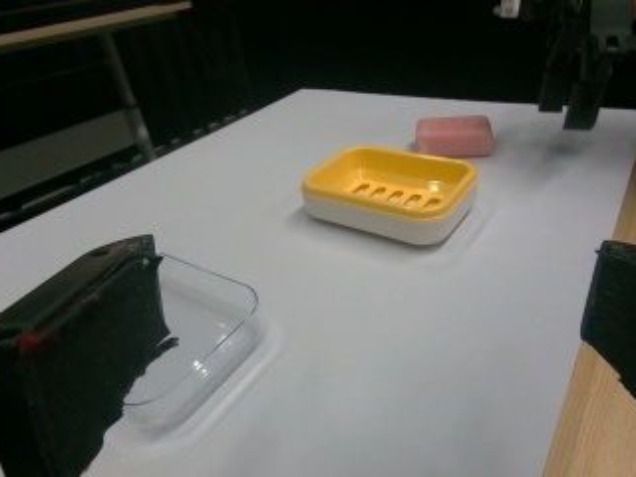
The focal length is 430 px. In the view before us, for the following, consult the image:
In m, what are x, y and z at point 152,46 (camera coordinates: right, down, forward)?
(-0.799, -0.925, 2.098)

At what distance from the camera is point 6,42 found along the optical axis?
4.250 feet

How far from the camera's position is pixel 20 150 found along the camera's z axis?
5.370 feet

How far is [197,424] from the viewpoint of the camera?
22.6cm

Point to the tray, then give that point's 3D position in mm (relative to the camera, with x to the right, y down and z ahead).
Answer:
(199, 336), at (-76, 63, 280)

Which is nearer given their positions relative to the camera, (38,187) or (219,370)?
(219,370)

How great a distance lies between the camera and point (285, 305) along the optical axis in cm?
29.5

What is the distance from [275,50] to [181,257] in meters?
1.505

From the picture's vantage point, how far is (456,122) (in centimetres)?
45.1

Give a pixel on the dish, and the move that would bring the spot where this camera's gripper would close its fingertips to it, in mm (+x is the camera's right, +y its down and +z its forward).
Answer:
(392, 187), offset (54, -53, 275)

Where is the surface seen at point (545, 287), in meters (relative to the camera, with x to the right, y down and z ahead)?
(0.147, 0.031, 0.273)

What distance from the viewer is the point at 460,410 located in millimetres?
211

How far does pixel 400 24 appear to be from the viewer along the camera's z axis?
3.828ft

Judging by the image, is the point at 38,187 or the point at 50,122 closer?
the point at 50,122

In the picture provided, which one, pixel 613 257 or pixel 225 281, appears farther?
pixel 225 281

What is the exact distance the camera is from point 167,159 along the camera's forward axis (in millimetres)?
556

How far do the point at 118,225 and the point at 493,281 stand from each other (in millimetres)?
343

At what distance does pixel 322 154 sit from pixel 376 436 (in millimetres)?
358

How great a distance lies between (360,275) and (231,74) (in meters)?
2.165
